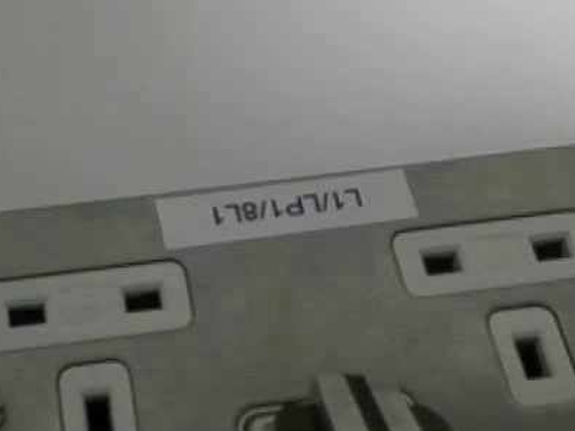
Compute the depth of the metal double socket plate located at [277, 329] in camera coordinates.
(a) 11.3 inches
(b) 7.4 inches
(b)

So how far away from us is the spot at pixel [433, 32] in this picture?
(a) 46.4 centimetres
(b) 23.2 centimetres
(b)

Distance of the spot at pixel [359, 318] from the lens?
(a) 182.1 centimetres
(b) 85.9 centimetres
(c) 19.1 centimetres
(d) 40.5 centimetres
(c)

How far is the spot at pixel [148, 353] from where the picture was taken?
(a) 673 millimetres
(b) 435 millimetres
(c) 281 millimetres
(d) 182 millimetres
(d)

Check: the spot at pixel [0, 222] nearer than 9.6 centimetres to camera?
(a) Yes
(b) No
(b)

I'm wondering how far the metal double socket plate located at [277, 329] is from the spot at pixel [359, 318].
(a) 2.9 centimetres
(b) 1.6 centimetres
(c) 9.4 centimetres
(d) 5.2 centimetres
(b)

